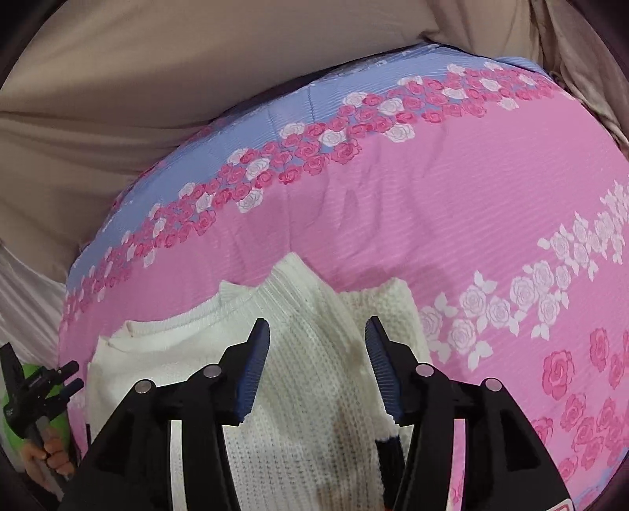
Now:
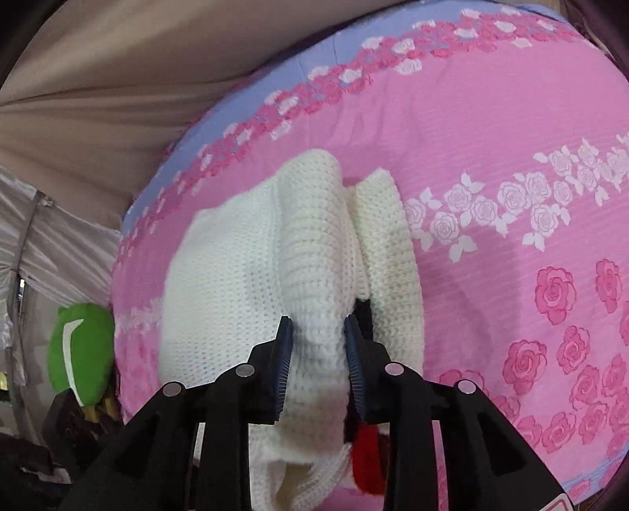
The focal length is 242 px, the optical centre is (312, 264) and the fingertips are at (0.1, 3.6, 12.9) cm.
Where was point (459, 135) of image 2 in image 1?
[468, 223]
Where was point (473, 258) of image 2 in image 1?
[489, 362]
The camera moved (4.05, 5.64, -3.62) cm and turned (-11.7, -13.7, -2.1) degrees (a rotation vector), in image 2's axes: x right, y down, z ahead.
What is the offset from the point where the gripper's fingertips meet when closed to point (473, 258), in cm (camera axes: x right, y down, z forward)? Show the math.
Same point in image 1: (489, 362)
Lens distortion: too large to triangulate
Estimated depth ≈ 14.3 cm
Right of the camera ≈ 11.3 cm
Down from the camera ≈ -0.4 cm
From the fingertips = (right, down, depth) − fingertips = (11.3, -0.4, 14.3) − (0.1, 3.6, 12.9) = (11.2, -4.0, 1.4) cm
Between the fingers? no
